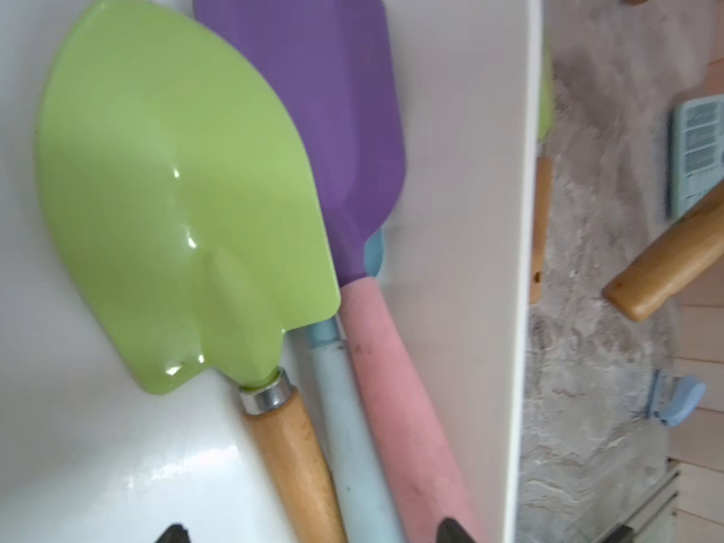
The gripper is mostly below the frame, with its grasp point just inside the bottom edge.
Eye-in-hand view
How big is the sideways gap from the hand to the pale blue handle near (362, 475), and which way in cm? 1.7 cm right.
For the hand to aim right at the green-bladed wooden-handled shovel near (179, 209), up or down according to its camera? Up.
Determine how far the end effector tips are from the purple-bladed pink-handled shovel near (332, 91). (in cm) 13.5 cm.
Sideways move to line up with the green-bladed wooden-handled shovel near (179, 209), please. (in cm) 3.8 cm left.
find the forward offset of the green-bladed wooden-handled shovel near (179, 209) from the fingertips along the tool axis
(in cm) 4.7 cm.
